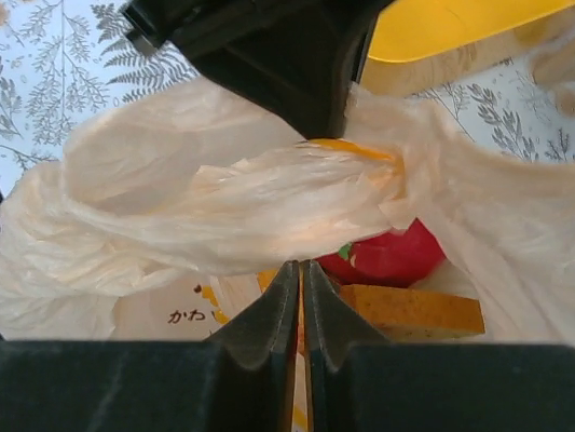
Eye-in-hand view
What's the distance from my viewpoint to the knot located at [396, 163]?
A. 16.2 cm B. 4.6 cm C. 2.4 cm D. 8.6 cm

A

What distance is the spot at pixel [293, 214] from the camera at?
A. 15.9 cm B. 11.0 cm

A

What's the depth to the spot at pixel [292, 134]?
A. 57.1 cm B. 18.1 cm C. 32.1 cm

B

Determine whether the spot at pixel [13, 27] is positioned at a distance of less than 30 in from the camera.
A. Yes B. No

A

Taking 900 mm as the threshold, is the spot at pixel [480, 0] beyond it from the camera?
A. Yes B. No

B

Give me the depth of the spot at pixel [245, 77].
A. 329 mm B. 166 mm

B

